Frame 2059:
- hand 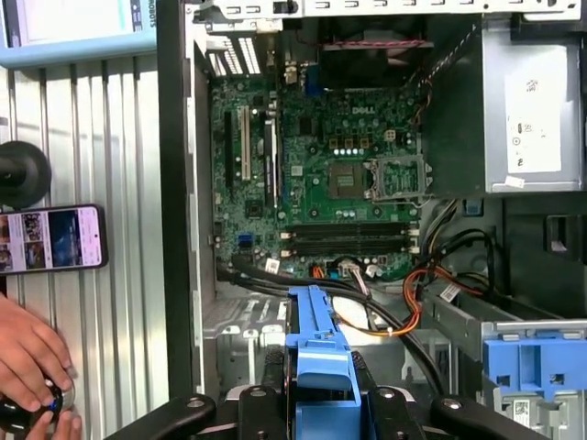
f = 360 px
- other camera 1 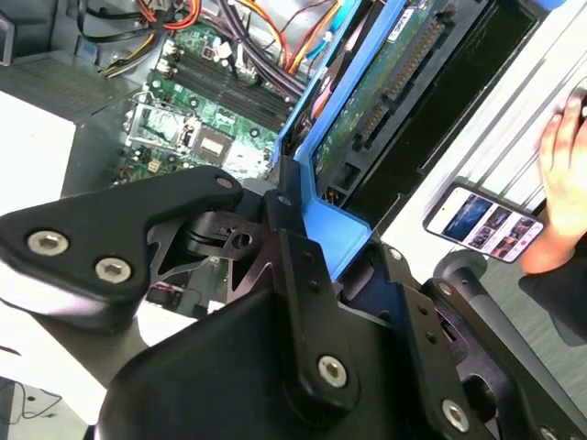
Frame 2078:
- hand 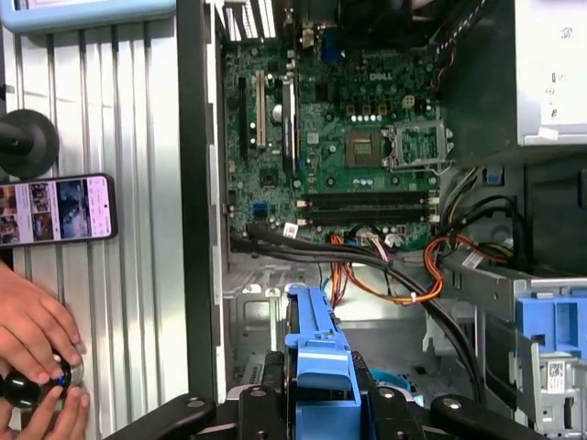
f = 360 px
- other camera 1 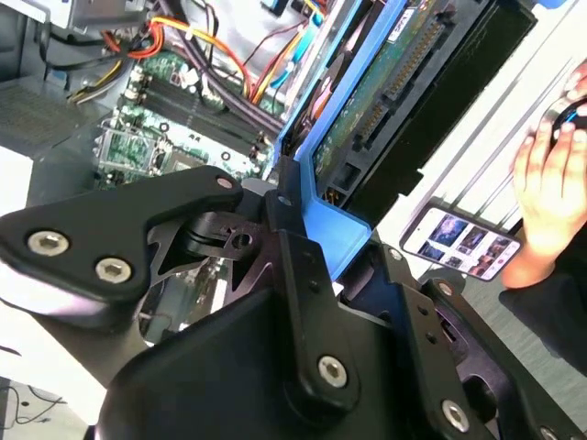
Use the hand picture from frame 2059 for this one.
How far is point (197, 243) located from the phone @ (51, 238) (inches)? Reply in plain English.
Straight-line distance, point (197, 243) to the phone @ (51, 238): 11 inches.

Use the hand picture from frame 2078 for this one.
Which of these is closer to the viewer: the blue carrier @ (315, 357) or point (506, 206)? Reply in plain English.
Between the blue carrier @ (315, 357) and point (506, 206), the one more in the foreground is the blue carrier @ (315, 357).

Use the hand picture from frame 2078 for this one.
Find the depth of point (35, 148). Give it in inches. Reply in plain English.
Judging by eye, point (35, 148) is 17 inches from the camera.

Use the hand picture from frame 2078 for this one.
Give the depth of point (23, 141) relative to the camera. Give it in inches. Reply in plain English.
From where the picture was taken, point (23, 141) is about 16 inches away.

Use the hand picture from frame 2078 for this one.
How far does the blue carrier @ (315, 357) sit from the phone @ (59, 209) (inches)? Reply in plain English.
The distance separating the phone @ (59, 209) and the blue carrier @ (315, 357) is roughly 17 inches.

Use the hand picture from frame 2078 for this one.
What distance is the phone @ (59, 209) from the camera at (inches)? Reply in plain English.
The phone @ (59, 209) lies at roughly 17 inches from the camera.

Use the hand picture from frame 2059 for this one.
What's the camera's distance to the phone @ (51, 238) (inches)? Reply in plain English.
The distance from the camera to the phone @ (51, 238) comes out to 17 inches.

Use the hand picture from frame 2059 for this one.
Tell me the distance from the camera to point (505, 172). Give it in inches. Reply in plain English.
Point (505, 172) has a depth from the camera of 11 inches.

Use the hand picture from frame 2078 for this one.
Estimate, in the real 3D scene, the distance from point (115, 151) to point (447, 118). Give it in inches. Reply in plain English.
The real-world distance between point (115, 151) and point (447, 118) is approximately 15 inches.

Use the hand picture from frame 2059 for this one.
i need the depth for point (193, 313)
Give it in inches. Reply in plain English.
The range from the camera to point (193, 313) is 11 inches.

